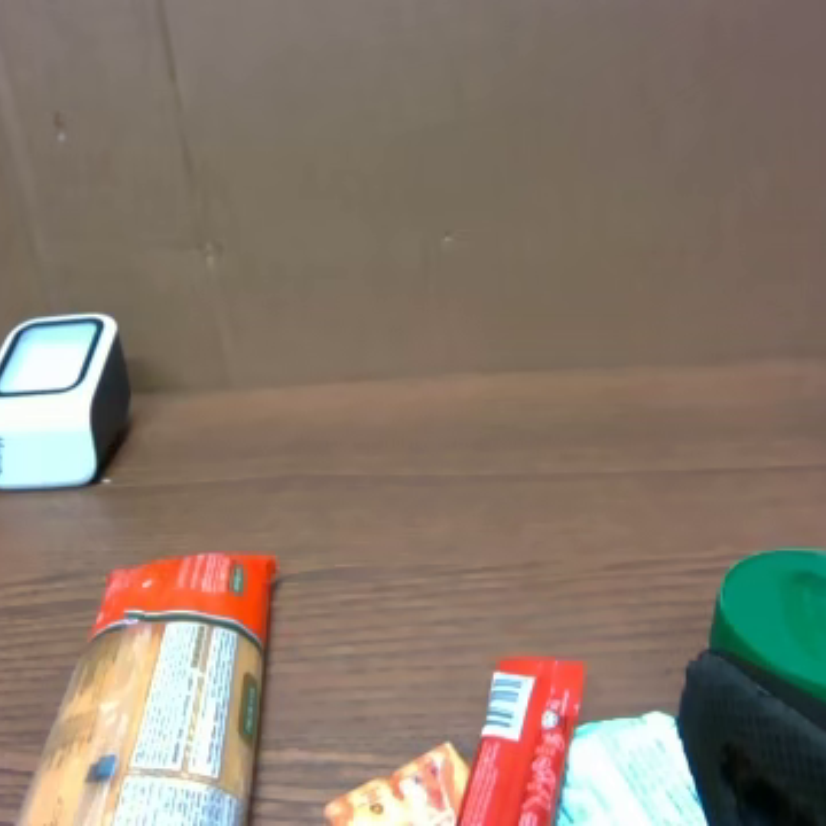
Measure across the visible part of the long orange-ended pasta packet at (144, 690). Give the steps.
True span ≈ 8.1 cm
Opposite edges: (70, 683), (257, 702)
Apparent span = √((257 - 70)² + (702 - 683)²) = 188 px
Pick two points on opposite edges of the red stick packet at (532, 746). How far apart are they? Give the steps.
True span ≈ 2.8 cm
Opposite edges: (483, 735), (566, 754)
Apparent span = √((566 - 483)² + (754 - 735)²) = 85 px
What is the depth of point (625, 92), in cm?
52.8
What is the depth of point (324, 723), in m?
0.315
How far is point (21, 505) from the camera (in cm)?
51.0
